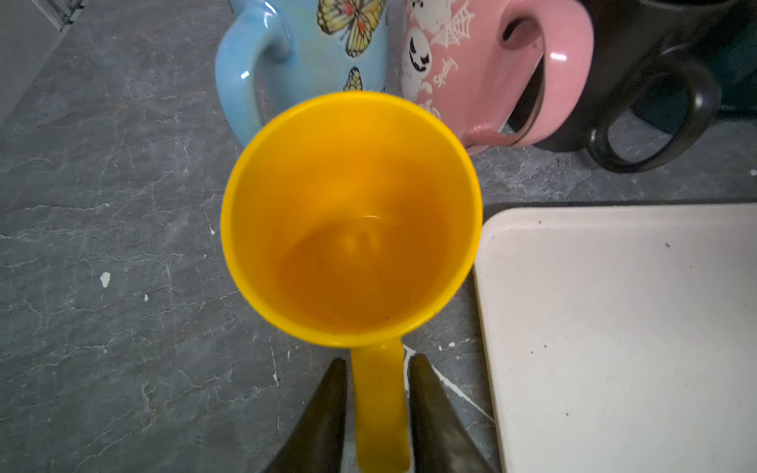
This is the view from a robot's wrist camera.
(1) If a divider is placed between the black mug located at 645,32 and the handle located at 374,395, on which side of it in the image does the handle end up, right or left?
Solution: Left.
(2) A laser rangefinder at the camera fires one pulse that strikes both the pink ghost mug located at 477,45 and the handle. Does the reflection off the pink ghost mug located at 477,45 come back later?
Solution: Yes.
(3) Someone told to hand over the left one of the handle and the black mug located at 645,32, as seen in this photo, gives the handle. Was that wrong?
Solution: No.
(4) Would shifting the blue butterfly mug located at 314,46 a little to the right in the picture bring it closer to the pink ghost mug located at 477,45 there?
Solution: Yes.
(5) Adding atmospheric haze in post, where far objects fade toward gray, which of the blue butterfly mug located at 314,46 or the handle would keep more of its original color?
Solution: The handle.
